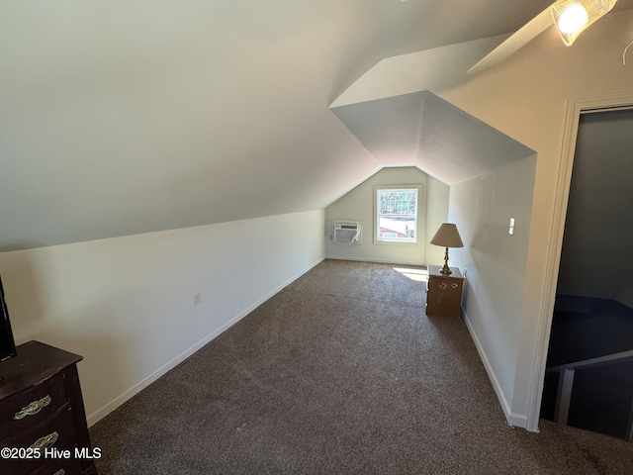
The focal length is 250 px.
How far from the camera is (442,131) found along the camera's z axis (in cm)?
204

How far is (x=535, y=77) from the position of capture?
4.35 ft

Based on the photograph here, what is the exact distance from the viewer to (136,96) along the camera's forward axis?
91 cm

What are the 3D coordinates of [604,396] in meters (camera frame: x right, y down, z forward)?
(2.21, 1.21, 1.93)

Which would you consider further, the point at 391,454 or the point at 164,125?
the point at 391,454

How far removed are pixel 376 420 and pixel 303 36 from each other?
7.10ft

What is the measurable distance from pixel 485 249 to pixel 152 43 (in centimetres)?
263

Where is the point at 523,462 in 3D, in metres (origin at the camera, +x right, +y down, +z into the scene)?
(1.12, 1.21, 1.36)

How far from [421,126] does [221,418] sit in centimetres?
270

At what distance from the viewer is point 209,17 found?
81 centimetres

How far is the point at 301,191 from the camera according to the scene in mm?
3205

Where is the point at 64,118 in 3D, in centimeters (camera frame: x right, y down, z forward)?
(-83, -40, 84)

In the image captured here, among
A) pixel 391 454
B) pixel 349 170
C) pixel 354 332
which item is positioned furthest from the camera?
pixel 349 170

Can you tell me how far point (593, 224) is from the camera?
1721mm

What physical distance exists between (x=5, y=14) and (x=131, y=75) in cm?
28

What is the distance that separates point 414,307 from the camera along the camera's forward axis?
3330 mm

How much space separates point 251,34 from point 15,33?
64 centimetres

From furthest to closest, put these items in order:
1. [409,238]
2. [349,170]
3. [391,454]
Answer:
[409,238] > [349,170] > [391,454]

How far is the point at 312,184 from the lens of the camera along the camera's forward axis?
125 inches

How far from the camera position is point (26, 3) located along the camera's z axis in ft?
1.86

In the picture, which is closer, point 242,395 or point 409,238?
point 242,395

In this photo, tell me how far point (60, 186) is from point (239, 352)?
6.20 feet

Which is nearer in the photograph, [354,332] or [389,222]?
[354,332]
